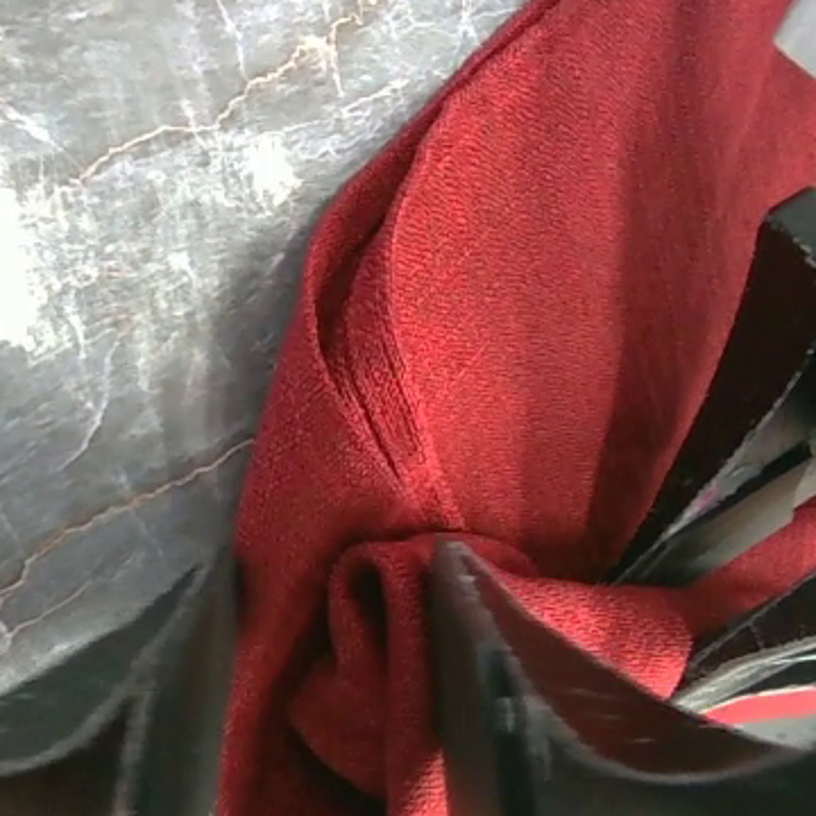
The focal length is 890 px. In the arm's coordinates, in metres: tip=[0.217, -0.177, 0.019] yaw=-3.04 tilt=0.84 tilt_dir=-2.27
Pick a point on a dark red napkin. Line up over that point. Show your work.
Dark red napkin: pixel (524, 275)
Spot straight below the gripper: (329, 565)
Offset right in the image ≈ 0.057 m
Offset up in the image ≈ 0.042 m
Image right, in the arm's axes = (cos(yaw), sin(yaw)) = (cos(-3.04), sin(-3.04)) = (-0.995, -0.101)
Image up, in the arm's axes = (-sin(yaw), cos(yaw)) = (0.101, -0.995)
Move = offset right × image right + offset up × image up = 0.057 × (-0.995, -0.101) + 0.042 × (0.101, -0.995) = (-0.052, -0.048) m
Goal = tip + move = (0.217, -0.177) + (-0.052, -0.048) = (0.165, -0.225) m
Distance to move = √((-0.052)² + (-0.048)²) = 0.071 m
Already lined up (within 0.02 m)? 0.071 ≥ 0.02, so no
